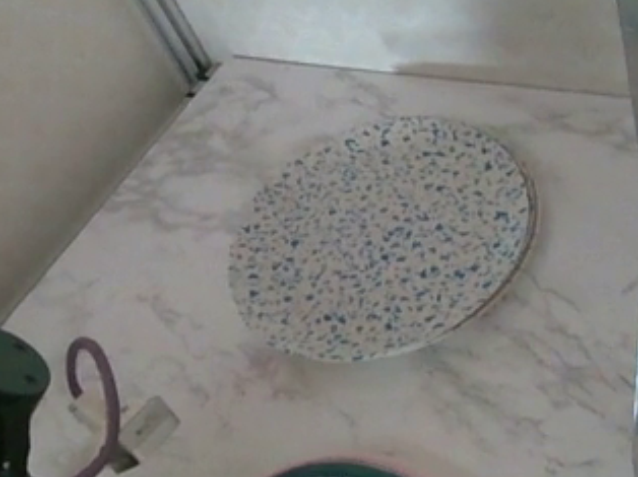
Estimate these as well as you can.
the surface at column 267, row 218 or the surface at column 498, row 352 nearer camera	surface at column 498, row 352
camera-to-grey-speckled plate @ column 380, row 236 distance (mm)	673
point-to-point distance the surface at column 78, row 230–the grey-speckled plate @ column 380, row 236 (mm)	379
the surface at column 78, row 230 depth (mm)	875
